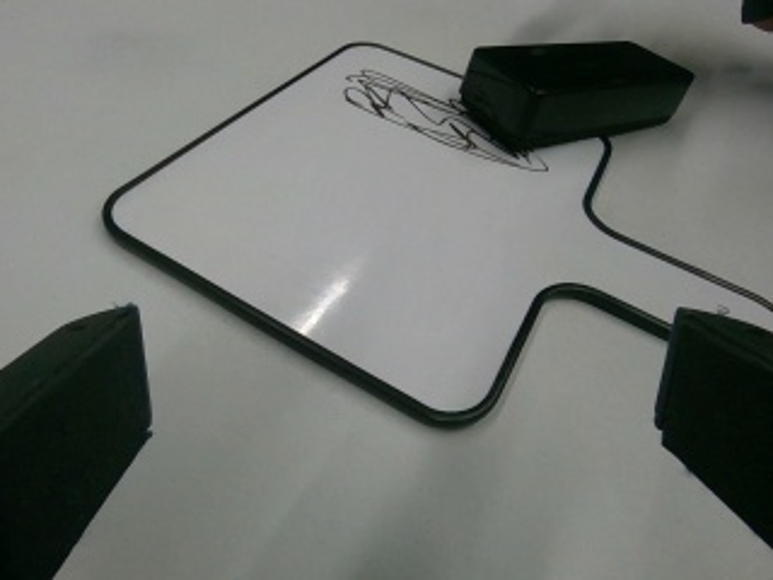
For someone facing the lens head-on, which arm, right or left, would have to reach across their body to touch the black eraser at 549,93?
right
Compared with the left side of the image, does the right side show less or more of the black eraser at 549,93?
more
